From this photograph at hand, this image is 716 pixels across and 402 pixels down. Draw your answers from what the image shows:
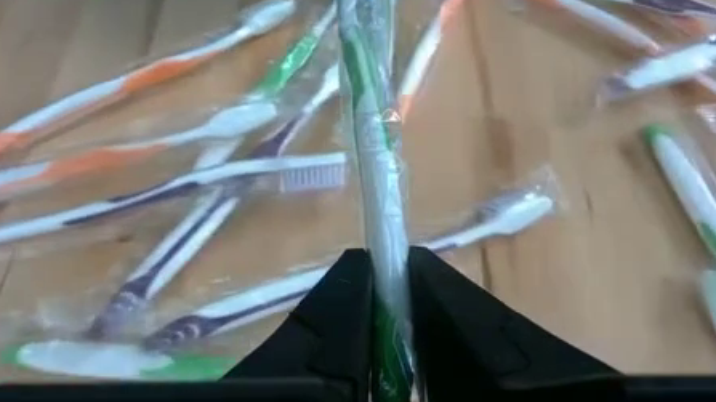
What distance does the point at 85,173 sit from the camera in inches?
9.57

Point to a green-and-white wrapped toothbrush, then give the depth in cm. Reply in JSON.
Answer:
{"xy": [375, 207], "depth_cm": 11.0}

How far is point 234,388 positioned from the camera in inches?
1.40

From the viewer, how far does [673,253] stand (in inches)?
9.43

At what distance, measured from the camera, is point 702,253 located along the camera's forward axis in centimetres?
24.0

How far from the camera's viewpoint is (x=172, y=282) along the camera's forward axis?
0.717 feet

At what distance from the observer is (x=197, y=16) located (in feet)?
0.985

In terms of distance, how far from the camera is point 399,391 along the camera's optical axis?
9.1 centimetres

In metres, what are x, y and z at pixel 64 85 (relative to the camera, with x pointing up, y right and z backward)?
(0.062, -0.157, -0.272)

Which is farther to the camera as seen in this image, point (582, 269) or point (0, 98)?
point (0, 98)

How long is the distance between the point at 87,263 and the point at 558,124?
237 mm

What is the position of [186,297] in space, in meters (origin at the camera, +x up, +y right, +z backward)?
(-0.040, -0.071, -0.216)

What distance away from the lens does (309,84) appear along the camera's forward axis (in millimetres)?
268

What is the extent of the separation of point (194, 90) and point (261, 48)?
1.77 inches

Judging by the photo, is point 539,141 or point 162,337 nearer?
point 162,337

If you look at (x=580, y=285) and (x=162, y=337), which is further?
(x=580, y=285)

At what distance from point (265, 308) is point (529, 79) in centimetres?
18.7

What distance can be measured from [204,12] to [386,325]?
265 mm
